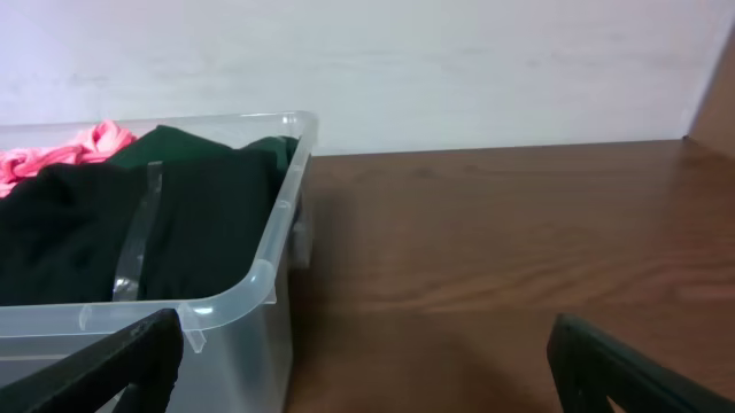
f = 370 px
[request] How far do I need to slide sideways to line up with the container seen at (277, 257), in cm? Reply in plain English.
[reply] About 4.6 centimeters to the left, I think.
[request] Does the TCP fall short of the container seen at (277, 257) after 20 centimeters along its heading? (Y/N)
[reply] N
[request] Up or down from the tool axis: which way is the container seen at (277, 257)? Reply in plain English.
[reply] Move the gripper down.
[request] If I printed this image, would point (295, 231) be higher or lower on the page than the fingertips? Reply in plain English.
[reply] In the image, point (295, 231) appears higher than the fingertips.
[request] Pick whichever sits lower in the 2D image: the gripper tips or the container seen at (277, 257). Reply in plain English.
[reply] In the 2D image, the gripper tips appear lower than the container seen at (277, 257).
